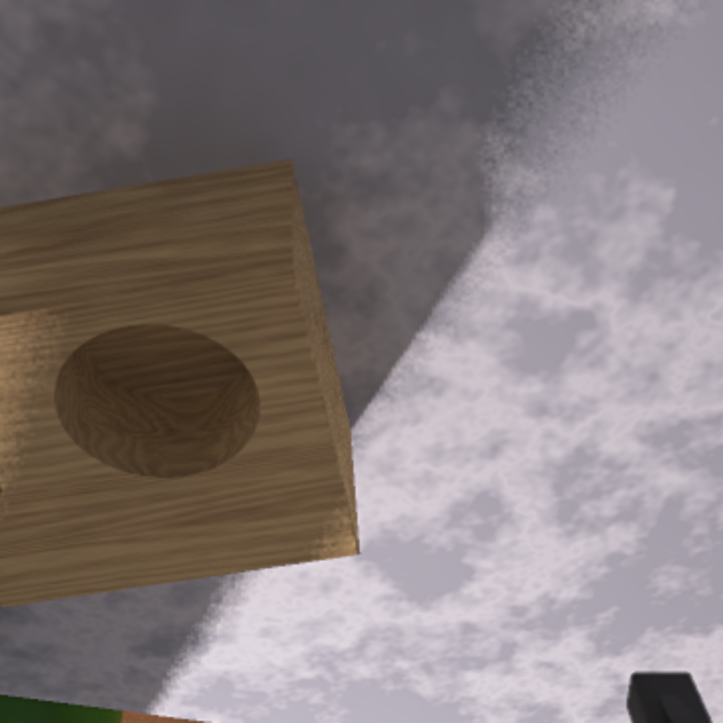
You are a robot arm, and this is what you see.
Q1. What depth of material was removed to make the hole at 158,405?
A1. 0.030 meters

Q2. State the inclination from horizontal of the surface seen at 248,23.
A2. 0 deg

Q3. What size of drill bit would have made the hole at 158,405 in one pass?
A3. 0.047 meters

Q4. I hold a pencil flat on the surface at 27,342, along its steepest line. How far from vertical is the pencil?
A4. 90 deg

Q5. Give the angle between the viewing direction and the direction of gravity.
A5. 39 deg

